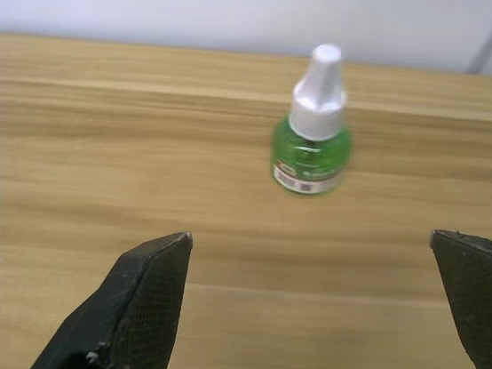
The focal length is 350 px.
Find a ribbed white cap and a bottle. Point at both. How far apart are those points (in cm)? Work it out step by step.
Ribbed white cap: pixel (318, 101), depth ≈ 15.5 cm
Bottle: pixel (311, 140), depth ≈ 17.1 cm
Offset across the image ≈ 1.4 cm
Depth offset = 17.1 - 15.5 = 1.6 cm
Total distance = √(offset across the image² + depth offset²) = √(1.4² + 1.6²) = 2.1 cm
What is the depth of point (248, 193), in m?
0.190
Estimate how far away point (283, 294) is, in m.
0.155
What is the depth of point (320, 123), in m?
0.163
